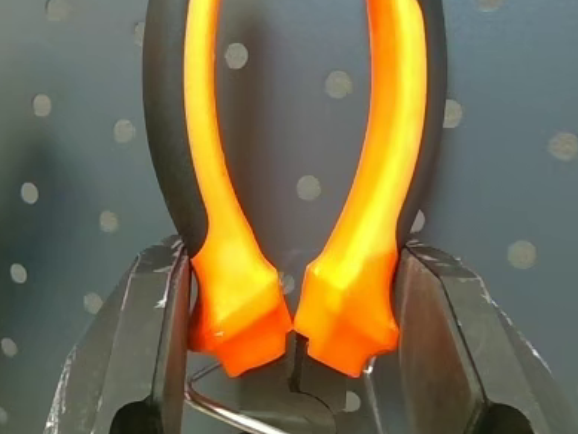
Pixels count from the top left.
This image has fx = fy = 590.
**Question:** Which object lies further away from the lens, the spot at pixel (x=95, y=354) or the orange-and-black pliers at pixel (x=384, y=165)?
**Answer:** the orange-and-black pliers at pixel (x=384, y=165)

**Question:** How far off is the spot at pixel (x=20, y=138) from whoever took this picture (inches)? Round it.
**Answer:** 6 inches

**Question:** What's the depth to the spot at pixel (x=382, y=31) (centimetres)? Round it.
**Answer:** 13 centimetres

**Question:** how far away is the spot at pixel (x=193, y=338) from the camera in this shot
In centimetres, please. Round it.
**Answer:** 13 centimetres

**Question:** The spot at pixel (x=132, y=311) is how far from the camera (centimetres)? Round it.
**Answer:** 10 centimetres

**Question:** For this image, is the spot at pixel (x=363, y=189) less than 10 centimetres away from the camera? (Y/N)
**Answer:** N

